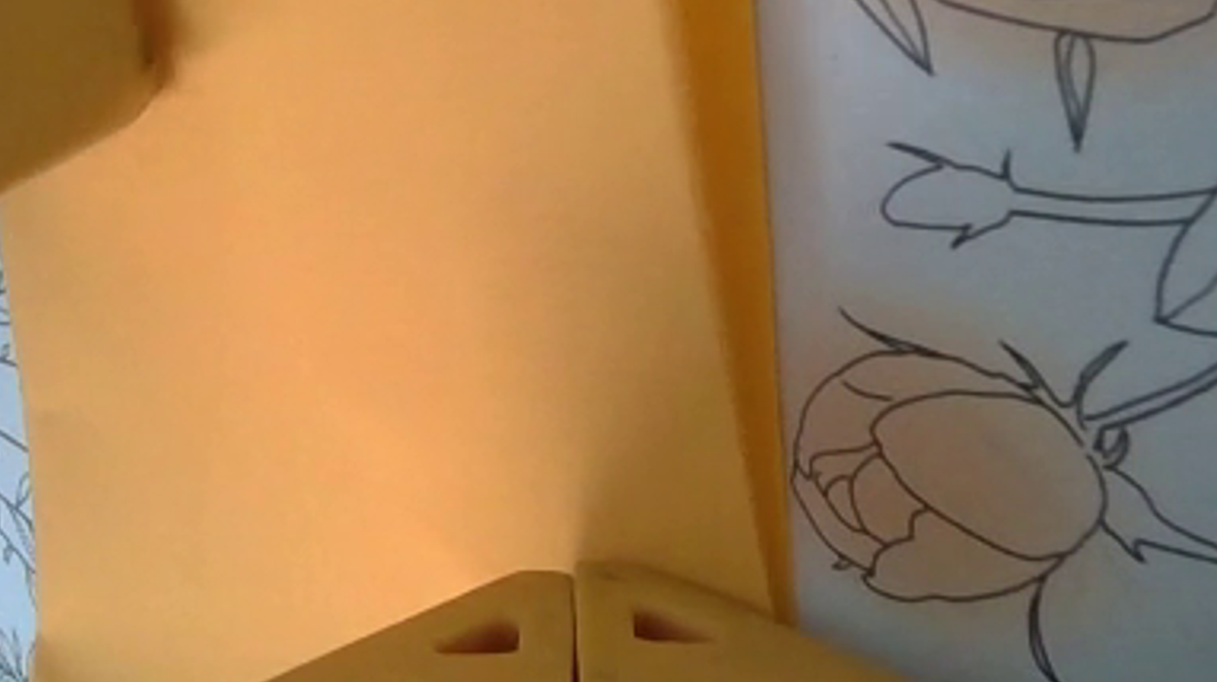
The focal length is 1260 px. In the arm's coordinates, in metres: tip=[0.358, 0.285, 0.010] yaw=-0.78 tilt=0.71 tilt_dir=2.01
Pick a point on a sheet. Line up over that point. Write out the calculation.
Sheet: pixel (380, 55)
Going straight down, the gripper lands at: (590, 626)
Gap right in the picture ~ -0.015 m
Gap up in the picture ~ 0.043 m
Picture right, in the arm's axes = (cos(yaw), sin(yaw)) = (cos(-0.78), sin(-0.78)) = (0.711, -0.703)
Picture up, in the arm's axes = (-sin(yaw), cos(yaw)) = (0.703, 0.711)
Move = gap right * picture right + gap up * picture up = -0.015 * (0.711, -0.703) + 0.043 * (0.703, 0.711) = (0.020, 0.041) m
Goal = tip + move = (0.358, 0.285) + (0.020, 0.041) = (0.378, 0.326) m
Length of the move = sqrt(0.020**2 + 0.041**2) = 0.046 m
Lined up to begin with (within 0.02 m)? 0.046 >= 0.02, so no
